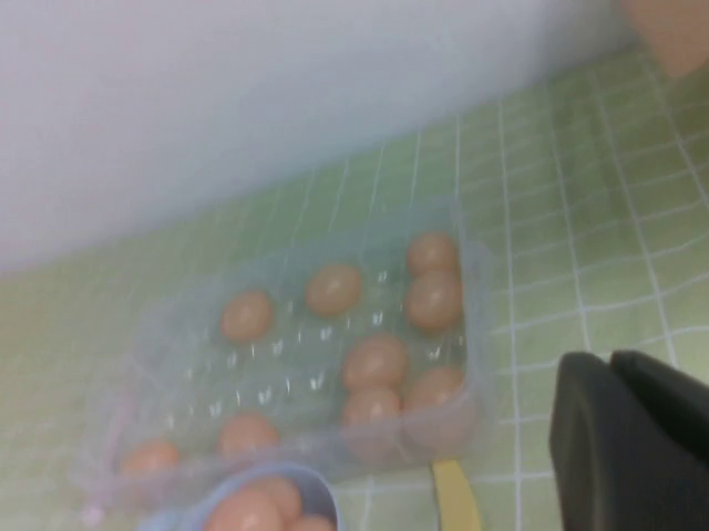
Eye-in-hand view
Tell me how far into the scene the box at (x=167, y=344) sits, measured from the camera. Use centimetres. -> Around 65.2 cm
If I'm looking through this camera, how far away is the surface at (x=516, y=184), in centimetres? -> Around 58.9 cm
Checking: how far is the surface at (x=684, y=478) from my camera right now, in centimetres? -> Around 7.1 cm
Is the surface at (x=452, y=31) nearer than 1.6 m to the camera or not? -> Yes
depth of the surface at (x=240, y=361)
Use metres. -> Around 0.604 m
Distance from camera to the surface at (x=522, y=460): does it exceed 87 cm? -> No
